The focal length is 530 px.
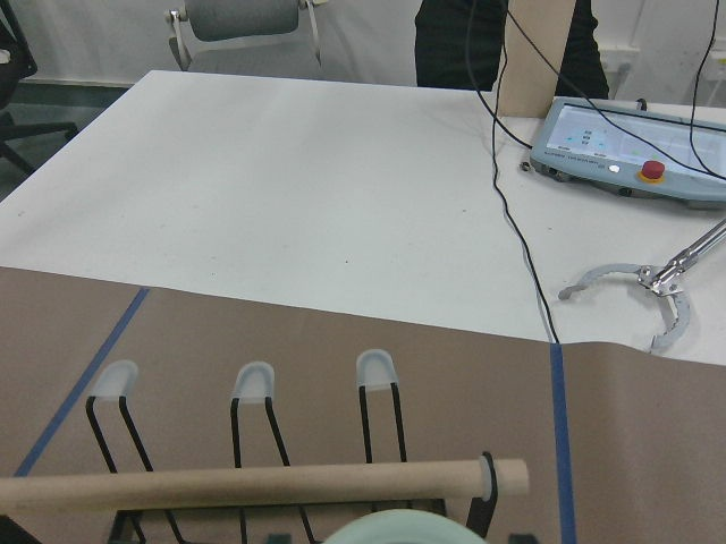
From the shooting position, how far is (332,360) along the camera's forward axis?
1.528ft

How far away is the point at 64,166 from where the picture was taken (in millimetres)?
896

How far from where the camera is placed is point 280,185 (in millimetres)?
841

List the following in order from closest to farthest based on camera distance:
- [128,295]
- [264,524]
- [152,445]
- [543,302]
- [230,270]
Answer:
[264,524], [152,445], [128,295], [543,302], [230,270]

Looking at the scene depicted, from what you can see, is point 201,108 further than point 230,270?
Yes

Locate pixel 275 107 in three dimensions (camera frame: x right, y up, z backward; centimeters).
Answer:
(-17.2, 32.8, -102.9)

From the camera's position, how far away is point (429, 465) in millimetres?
216

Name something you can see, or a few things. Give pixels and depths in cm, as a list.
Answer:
- wooden dowel (260, 485): 21.2 cm

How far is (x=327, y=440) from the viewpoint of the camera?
0.413m

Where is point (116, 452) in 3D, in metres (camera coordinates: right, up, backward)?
(-0.192, -0.138, -0.410)

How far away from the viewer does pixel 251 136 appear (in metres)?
0.950

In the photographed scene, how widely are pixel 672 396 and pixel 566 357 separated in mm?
86

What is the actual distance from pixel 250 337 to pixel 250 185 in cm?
41.6

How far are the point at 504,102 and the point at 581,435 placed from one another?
707 mm

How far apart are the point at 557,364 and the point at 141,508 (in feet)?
1.167

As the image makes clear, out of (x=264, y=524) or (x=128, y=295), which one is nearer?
(x=264, y=524)

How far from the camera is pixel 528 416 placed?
423 millimetres

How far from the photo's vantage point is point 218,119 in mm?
998
